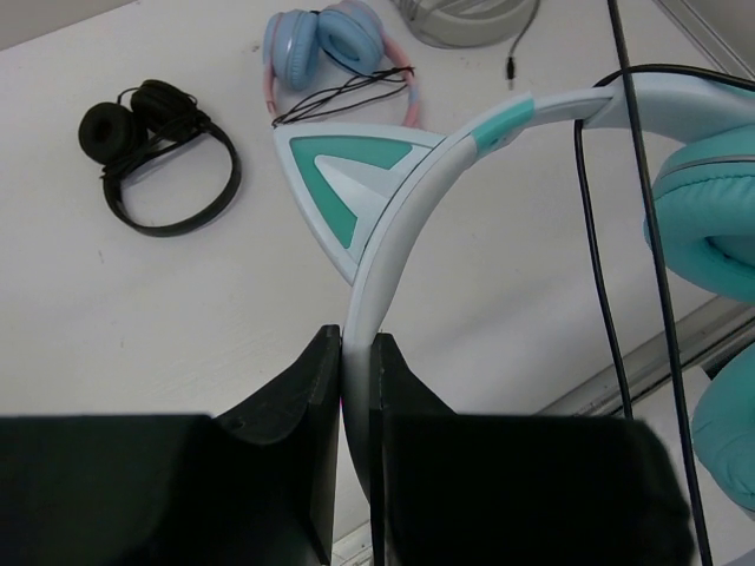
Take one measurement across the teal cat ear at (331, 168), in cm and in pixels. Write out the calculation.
Physical span ~ 3.8 cm
Endpoints: (275, 133), (388, 205)
Span in pixels = sqrt((388 - 275)**2 + (205 - 133)**2) = 134 px
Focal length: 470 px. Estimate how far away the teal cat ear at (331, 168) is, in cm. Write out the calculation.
Depth = focal length * physical span / span in pixels = 470 * 3.8 / 134 = 13.3 cm
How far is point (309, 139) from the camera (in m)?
0.13
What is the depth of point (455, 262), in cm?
51.4
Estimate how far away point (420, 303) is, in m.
0.50
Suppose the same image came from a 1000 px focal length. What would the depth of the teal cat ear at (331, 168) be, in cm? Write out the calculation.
Depth = focal length * physical span / span in pixels = 1000 * 3.8 / 134 = 28.4 cm
